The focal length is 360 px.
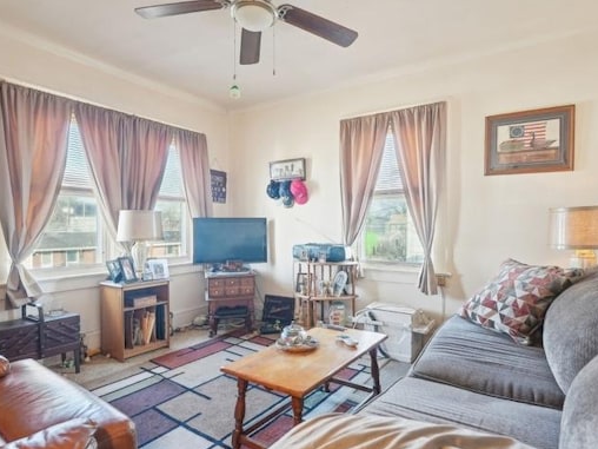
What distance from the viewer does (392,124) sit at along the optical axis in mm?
3531

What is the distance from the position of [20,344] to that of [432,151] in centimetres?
362

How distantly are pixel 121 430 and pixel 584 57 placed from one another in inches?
147

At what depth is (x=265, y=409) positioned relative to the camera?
2337 mm

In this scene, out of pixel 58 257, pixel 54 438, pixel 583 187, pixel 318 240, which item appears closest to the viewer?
pixel 54 438

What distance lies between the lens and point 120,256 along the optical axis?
3522 millimetres

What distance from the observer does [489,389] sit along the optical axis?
1.48 m

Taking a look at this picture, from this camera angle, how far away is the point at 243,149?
186 inches

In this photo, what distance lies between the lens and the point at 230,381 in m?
2.75

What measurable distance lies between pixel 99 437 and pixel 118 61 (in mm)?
3214

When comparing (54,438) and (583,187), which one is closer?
(54,438)

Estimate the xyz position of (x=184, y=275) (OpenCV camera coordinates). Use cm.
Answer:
(-133, 59, 427)

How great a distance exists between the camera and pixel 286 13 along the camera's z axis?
2120 mm

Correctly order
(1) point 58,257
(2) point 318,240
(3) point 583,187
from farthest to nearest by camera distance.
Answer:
(2) point 318,240, (1) point 58,257, (3) point 583,187

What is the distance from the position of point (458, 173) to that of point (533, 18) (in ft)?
4.07

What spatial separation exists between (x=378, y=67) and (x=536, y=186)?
5.81 ft

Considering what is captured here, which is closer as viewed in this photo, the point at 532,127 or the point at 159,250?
the point at 532,127

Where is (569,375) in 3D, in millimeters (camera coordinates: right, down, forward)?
(985, 549, 1285)

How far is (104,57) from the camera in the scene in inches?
131

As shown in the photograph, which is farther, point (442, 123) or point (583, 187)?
point (442, 123)

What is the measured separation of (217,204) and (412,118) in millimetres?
2552

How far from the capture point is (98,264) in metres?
3.52

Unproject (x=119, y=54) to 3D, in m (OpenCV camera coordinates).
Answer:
(-1.56, -1.48, 3.27)
